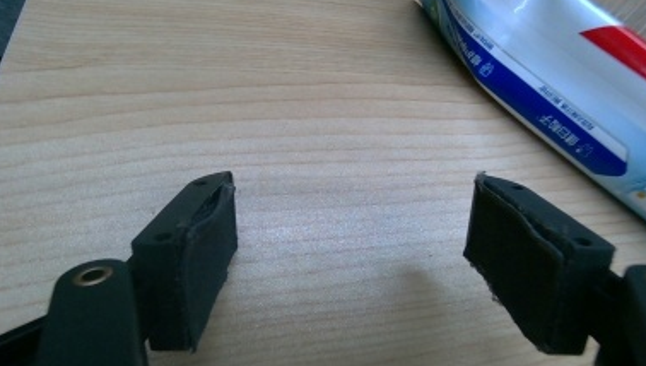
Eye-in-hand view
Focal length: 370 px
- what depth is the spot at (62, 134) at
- 11.2 cm
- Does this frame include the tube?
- yes
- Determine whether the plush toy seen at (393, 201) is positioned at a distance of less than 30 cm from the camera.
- This photo doesn't show any plush toy.
